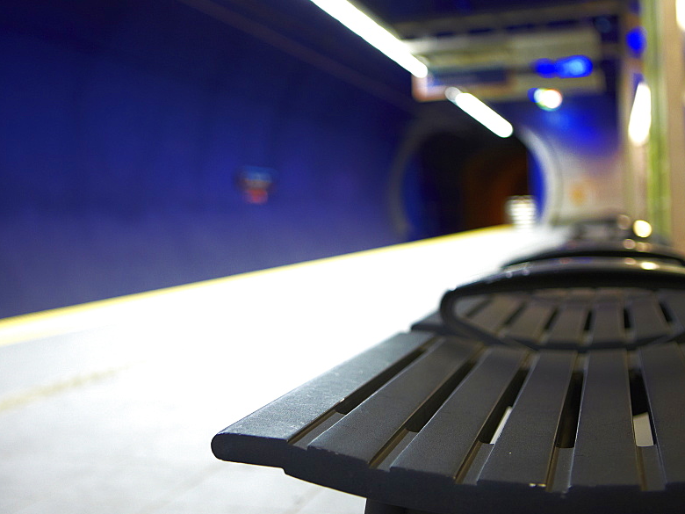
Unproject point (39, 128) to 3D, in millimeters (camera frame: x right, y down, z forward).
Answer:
(-3258, -1381, 7424)

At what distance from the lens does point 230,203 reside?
11.5m

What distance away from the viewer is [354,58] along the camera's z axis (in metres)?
14.5

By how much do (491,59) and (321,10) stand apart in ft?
11.4

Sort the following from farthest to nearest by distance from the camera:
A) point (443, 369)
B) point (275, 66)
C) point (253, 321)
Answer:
point (275, 66), point (253, 321), point (443, 369)

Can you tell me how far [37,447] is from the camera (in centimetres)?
261

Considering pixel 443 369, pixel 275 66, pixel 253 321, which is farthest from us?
pixel 275 66

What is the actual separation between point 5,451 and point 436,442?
2165 mm

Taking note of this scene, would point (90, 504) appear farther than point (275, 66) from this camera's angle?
No

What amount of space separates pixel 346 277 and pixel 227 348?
13.6ft

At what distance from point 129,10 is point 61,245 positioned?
9.36 ft

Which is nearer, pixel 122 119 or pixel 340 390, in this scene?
pixel 340 390

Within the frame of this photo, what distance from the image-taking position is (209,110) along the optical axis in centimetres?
1062

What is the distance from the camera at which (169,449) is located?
2.55 m

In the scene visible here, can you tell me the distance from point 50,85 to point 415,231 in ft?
51.4

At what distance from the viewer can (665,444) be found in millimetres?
935

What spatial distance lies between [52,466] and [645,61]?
8186 millimetres

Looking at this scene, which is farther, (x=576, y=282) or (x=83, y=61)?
(x=83, y=61)

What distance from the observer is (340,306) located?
20.8 feet

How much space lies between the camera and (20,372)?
3.61 metres

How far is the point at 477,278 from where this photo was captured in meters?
1.63

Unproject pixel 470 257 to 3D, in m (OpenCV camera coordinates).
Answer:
(1.88, 0.00, 10.41)

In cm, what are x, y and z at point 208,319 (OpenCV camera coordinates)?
(-104, 48, 540)
